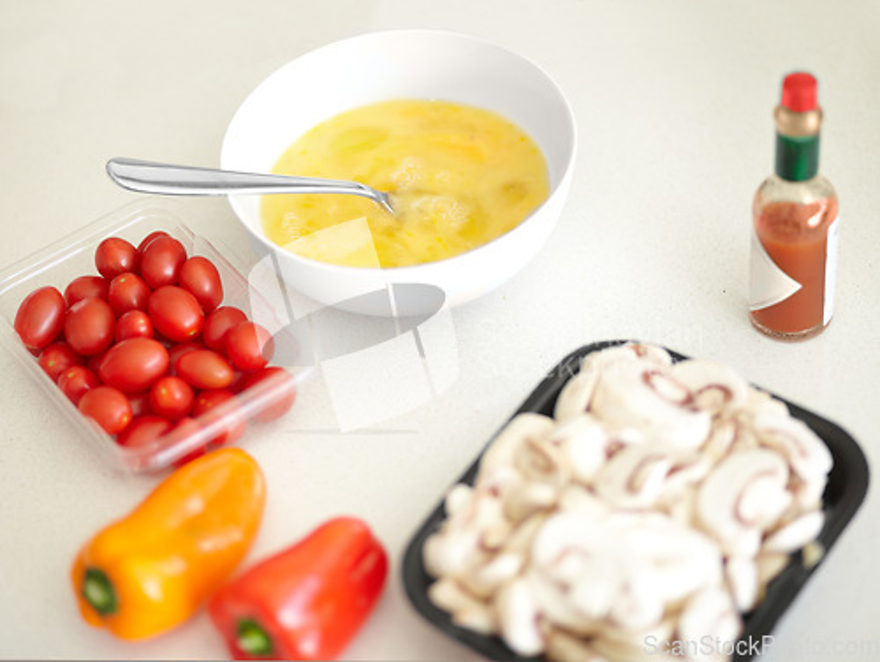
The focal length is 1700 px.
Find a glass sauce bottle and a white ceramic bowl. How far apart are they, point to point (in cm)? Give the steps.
Glass sauce bottle: at (796, 224), depth ≈ 70.8 cm
White ceramic bowl: at (403, 80), depth ≈ 85.0 cm
Difference across the image ≈ 18.5 cm
Depth difference = 85.0 - 70.8 = 14.2 cm
Straight-line distance = √(difference across the image² + depth difference²) = √(18.5² + 14.2²) = 23.3 cm
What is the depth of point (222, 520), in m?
0.697
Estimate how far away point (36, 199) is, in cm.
89.2
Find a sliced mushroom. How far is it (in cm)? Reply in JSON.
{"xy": [650, 404], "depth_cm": 66.6}
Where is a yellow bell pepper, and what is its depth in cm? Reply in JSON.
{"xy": [171, 546], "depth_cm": 68.0}
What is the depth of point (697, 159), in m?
0.856
